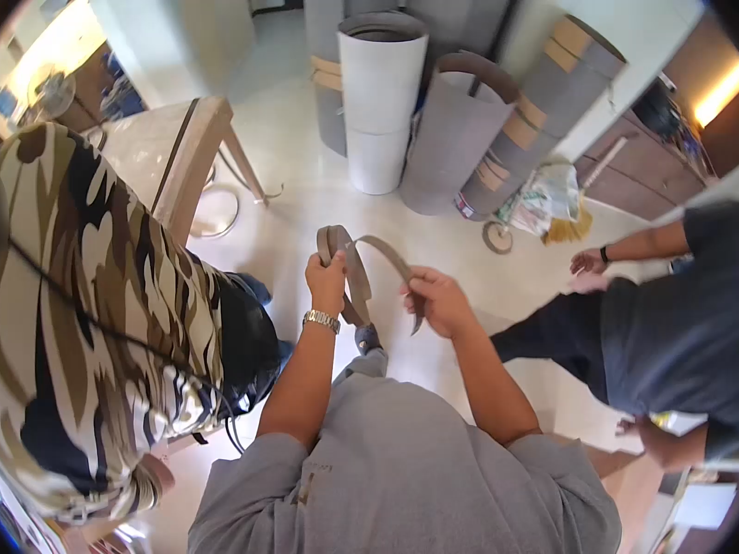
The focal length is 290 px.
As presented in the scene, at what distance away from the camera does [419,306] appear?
45.6cm

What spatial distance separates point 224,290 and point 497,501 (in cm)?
51.7

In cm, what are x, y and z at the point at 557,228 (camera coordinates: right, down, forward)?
(127.6, -33.1, 160.8)

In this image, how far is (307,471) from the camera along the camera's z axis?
0.735 ft

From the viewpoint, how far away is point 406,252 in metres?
1.441

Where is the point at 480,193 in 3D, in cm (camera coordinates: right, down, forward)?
(56.9, -42.8, 134.6)

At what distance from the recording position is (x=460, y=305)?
1.377 ft

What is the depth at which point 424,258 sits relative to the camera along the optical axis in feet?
4.630

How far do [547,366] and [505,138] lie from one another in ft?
4.364

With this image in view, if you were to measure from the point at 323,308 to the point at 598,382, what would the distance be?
0.718 meters

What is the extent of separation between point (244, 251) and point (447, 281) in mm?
1277

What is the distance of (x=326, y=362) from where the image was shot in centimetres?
43.5

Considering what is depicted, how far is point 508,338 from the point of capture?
935 millimetres

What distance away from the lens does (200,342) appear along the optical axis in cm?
36.1

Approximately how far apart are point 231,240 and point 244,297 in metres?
1.120

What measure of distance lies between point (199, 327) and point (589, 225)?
2.135 meters

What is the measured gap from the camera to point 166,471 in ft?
0.949

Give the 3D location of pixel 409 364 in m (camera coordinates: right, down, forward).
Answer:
(0.186, 0.412, 1.284)
